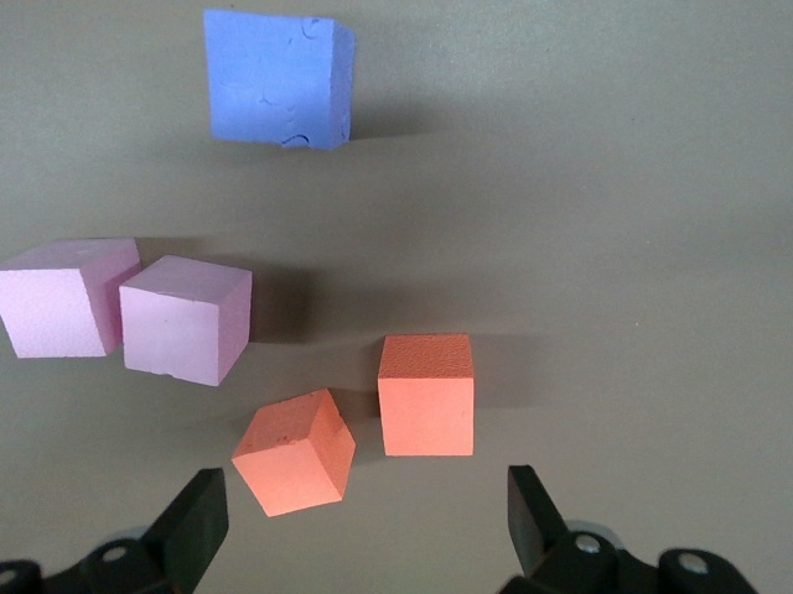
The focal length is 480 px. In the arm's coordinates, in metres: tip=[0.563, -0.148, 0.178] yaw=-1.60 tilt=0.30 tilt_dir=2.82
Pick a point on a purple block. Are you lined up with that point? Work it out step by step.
Purple block: at (280, 79)
Spot straight below the gripper: (403, 280)
Error right in the picture ≈ -0.056 m
Error up in the picture ≈ 0.126 m
Picture right, in the arm's axes = (cos(yaw), sin(yaw)) = (cos(-1.60), sin(-1.60)) = (-0.029, -1.000)
Picture up, in the arm's axes = (-sin(yaw), cos(yaw)) = (1.000, -0.029)
Move = error right × picture right + error up × picture up = -0.056 × (-0.029, -1.000) + 0.126 × (1.000, -0.029) = (0.128, 0.052) m
New position = tip + move = (0.563, -0.148) + (0.128, 0.052) = (0.691, -0.096) m
Length of the move = √(0.128² + 0.052²) = 0.138 m
Lined up (within 0.02 m)? 0.138 ≥ 0.02, so no
